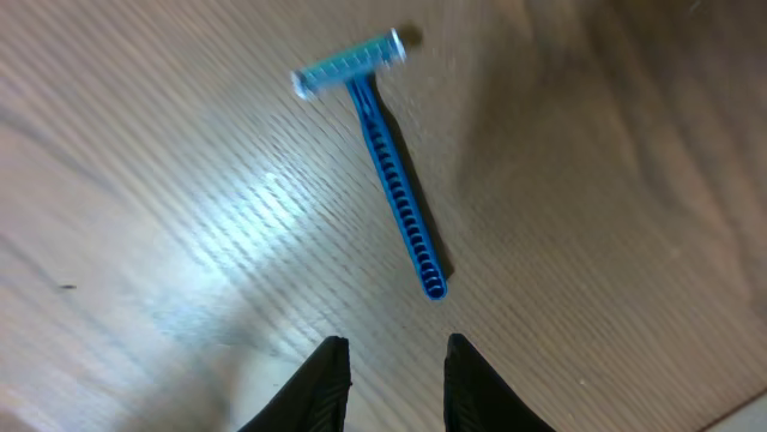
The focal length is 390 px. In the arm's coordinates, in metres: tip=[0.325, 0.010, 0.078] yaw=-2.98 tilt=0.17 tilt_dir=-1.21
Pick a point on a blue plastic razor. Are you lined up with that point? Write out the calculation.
Blue plastic razor: pixel (348, 70)
Spot straight below the gripper: (391, 232)
Error right in the picture: about -0.018 m
Error up in the picture: about 0.071 m
Picture right, in the arm's axes = (cos(yaw), sin(yaw)) = (cos(-2.98), sin(-2.98)) = (-0.987, -0.161)
Picture up, in the arm's axes = (-sin(yaw), cos(yaw)) = (0.161, -0.987)
Move = error right * picture right + error up * picture up = -0.018 * (-0.987, -0.161) + 0.071 * (0.161, -0.987) = (0.029, -0.067) m
Target = tip + move = (0.325, 0.010) + (0.029, -0.067) = (0.354, -0.057) m
Length of the move = sqrt(0.029^2 + (-0.067)^2) = 0.073 m
Lined up (within 0.02 m)? 0.073 >= 0.02, so no
